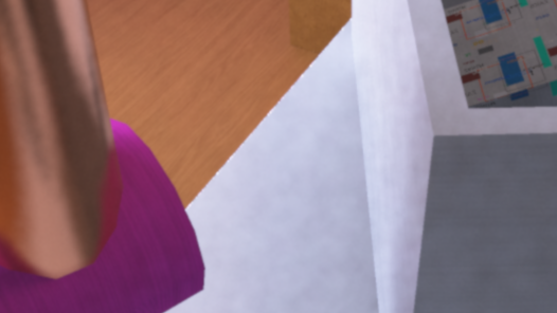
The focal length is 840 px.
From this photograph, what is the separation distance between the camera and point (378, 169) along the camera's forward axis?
18.27 inches

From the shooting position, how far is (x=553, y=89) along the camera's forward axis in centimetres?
48.4

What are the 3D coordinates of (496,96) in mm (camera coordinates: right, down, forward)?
(127, -35, 488)

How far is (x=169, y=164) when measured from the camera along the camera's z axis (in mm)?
1793

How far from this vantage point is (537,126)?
264mm

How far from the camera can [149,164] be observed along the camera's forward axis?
12.57 inches

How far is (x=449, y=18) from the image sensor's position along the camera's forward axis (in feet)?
1.787

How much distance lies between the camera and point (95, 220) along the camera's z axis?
29.3 centimetres

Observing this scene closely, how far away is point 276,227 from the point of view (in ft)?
1.751

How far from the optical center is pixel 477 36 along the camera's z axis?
0.525 m
